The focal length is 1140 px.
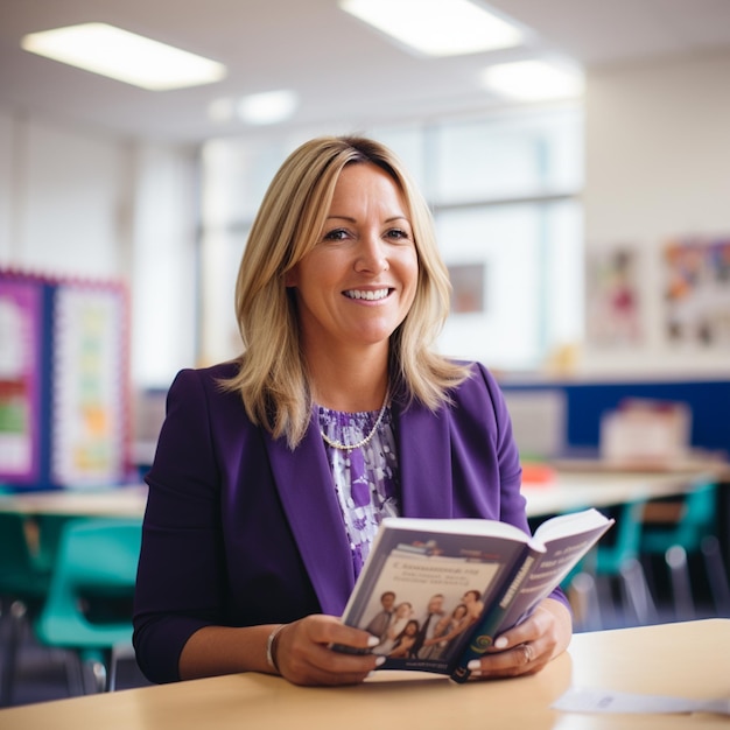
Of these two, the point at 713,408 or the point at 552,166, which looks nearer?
the point at 713,408

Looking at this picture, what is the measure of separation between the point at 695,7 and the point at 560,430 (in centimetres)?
277

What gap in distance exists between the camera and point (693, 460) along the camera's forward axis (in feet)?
22.8

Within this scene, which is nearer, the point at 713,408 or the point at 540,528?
the point at 540,528

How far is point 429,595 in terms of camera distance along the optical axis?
1.42m

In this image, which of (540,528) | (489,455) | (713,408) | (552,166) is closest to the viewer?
(540,528)

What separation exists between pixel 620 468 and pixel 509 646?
16.9 feet

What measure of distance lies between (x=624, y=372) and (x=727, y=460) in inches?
36.9

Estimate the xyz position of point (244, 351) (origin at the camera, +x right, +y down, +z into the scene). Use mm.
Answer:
(-215, -24, 2033)

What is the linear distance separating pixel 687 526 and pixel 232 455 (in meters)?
4.64

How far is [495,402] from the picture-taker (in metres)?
2.02

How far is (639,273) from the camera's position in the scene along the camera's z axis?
7633mm

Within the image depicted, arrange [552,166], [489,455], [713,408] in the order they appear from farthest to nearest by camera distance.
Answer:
[552,166]
[713,408]
[489,455]

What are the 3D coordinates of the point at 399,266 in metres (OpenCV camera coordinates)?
(0.06, -0.17, 1.95)

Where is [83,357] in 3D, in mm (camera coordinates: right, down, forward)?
(-2150, -58, 8727)

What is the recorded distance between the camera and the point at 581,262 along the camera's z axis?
7.97 m

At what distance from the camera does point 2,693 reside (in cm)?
437

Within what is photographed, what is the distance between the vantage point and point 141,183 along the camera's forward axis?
32.4ft

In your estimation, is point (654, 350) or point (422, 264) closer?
point (422, 264)

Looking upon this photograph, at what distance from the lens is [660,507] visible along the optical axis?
20.4ft

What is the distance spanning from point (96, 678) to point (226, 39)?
4.75m

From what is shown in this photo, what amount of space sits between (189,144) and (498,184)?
9.39 feet

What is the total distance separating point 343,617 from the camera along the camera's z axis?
143 cm
